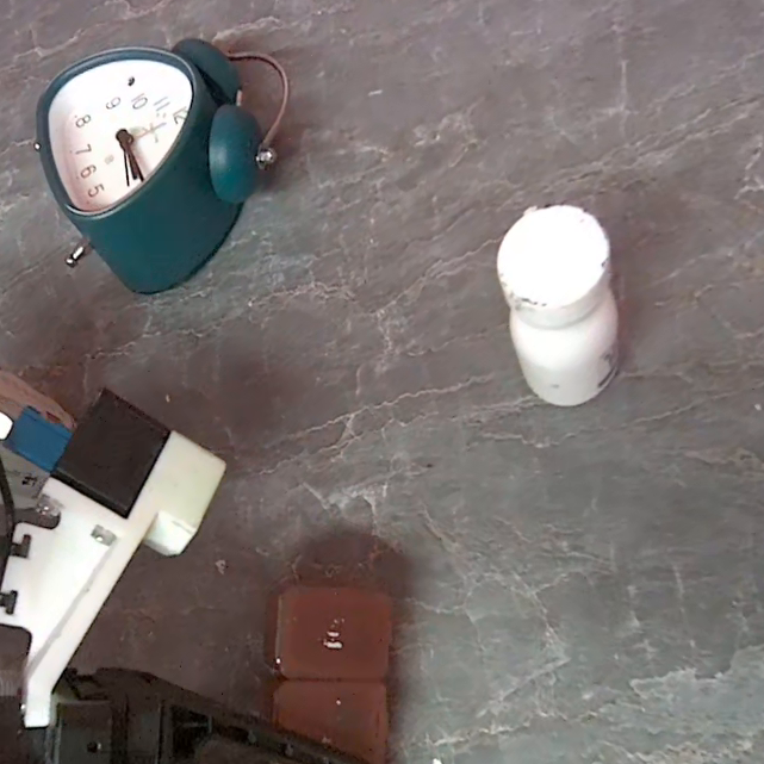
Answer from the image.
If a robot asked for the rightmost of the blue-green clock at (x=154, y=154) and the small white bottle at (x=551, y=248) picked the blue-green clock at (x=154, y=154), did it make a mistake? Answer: yes
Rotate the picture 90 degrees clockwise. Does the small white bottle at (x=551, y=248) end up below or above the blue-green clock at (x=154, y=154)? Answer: below
